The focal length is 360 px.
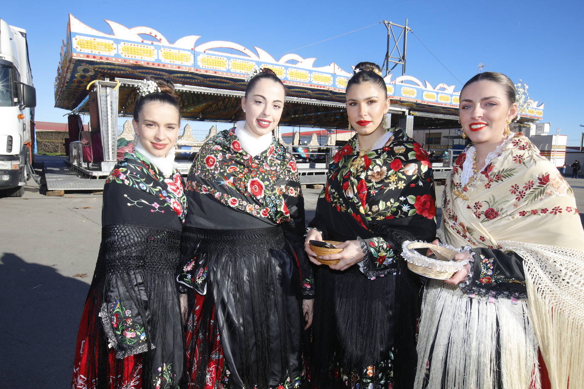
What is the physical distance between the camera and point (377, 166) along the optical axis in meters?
1.78

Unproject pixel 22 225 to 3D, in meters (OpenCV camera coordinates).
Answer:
(-4.31, 0.49, 5.75)

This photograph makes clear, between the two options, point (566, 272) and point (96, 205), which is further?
point (96, 205)

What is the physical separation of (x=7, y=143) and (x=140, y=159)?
686cm

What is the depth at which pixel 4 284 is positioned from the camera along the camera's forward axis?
3527 millimetres

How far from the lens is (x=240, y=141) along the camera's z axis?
2.00 m

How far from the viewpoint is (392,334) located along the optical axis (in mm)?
1732

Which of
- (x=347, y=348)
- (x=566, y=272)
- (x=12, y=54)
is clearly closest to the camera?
(x=566, y=272)

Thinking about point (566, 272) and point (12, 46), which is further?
point (12, 46)

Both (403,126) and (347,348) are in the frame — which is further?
(403,126)

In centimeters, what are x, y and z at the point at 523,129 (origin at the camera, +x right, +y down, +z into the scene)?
(1288, -363, 2002)

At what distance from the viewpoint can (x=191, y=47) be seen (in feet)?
30.8

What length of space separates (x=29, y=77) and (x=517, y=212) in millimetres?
12225

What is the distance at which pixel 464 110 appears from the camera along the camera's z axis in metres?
1.69

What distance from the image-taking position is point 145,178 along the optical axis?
1.73 metres

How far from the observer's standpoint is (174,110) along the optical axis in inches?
73.6

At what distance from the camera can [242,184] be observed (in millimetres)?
1902

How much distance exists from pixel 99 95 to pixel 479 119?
31.3 ft

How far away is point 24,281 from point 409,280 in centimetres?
377

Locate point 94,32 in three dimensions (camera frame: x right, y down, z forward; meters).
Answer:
(-4.54, -3.73, 8.29)

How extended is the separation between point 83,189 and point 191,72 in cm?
399

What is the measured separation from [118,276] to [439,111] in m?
16.7

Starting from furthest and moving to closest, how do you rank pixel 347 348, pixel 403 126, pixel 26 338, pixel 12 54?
pixel 403 126, pixel 12 54, pixel 26 338, pixel 347 348
